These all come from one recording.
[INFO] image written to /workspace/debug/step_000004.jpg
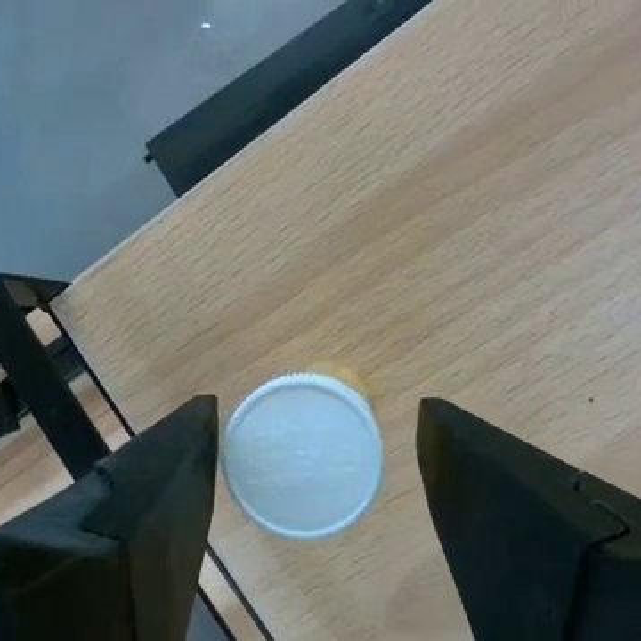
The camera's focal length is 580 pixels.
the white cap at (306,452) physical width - 24 millimeters
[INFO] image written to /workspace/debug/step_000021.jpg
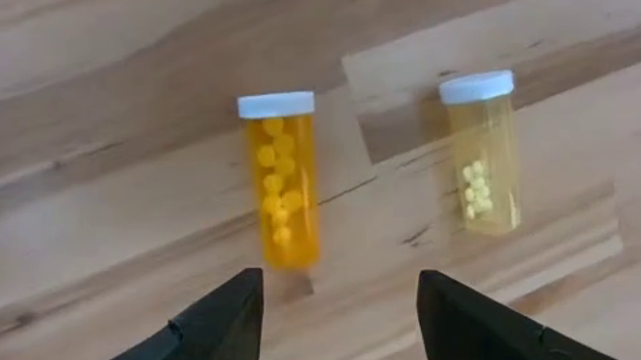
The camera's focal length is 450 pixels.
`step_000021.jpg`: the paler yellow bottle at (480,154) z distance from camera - 187 millimeters
